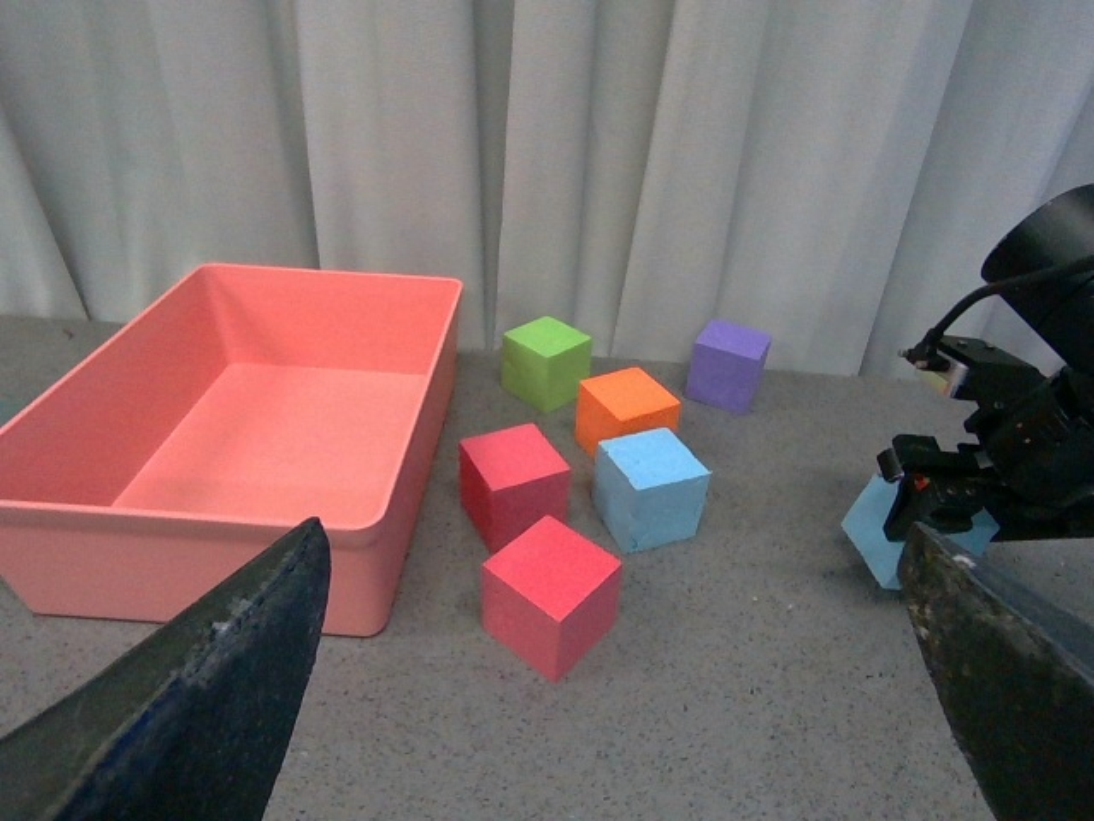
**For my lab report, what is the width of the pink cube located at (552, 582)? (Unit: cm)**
8.4

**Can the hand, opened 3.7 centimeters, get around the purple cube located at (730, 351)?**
no

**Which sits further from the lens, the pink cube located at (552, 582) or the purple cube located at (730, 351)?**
purple cube

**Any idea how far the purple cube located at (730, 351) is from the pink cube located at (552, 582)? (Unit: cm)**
33.3

